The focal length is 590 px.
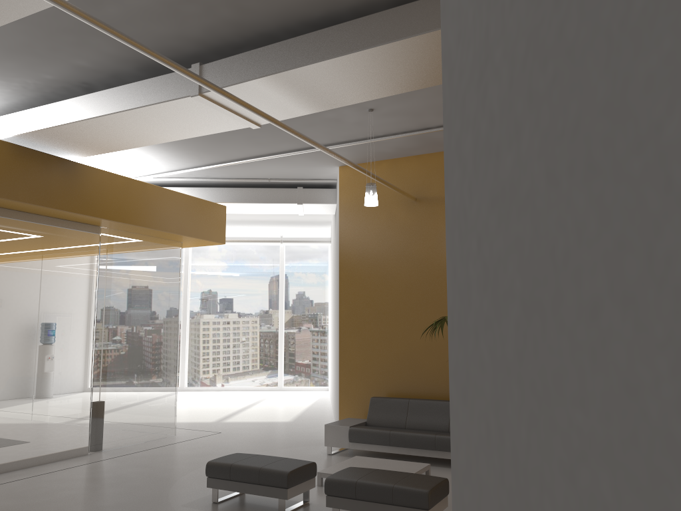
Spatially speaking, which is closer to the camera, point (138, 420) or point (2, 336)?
point (2, 336)

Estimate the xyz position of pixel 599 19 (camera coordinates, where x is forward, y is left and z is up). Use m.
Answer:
(0.76, -0.33, 0.30)

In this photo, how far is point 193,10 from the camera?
514 cm

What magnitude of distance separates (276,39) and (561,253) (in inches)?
208

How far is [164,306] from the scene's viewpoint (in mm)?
9856

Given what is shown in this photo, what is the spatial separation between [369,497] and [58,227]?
5.72 meters

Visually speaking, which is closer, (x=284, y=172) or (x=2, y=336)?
(x=2, y=336)

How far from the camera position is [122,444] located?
29.2ft

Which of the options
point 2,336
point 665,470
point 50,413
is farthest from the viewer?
point 50,413

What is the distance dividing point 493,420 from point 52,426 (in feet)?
26.7

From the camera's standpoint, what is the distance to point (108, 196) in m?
8.35

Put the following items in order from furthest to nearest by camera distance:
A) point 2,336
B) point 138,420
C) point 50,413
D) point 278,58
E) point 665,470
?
point 138,420
point 50,413
point 2,336
point 278,58
point 665,470

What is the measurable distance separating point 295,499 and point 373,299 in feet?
12.7

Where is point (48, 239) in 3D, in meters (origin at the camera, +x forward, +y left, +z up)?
(8.03, 3.98, 0.21)

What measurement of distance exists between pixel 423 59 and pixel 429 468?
15.4 feet

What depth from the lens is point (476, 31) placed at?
1.35 metres

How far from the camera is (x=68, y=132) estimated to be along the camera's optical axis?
272 inches

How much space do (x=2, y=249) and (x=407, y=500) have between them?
19.1ft

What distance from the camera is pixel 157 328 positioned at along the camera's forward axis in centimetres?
969

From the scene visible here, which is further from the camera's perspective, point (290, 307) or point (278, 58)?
point (290, 307)

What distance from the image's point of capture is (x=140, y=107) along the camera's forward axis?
240 inches

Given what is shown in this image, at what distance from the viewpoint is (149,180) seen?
1091 centimetres

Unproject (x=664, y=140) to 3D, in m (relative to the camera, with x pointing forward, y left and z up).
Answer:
(0.62, -0.34, 0.12)
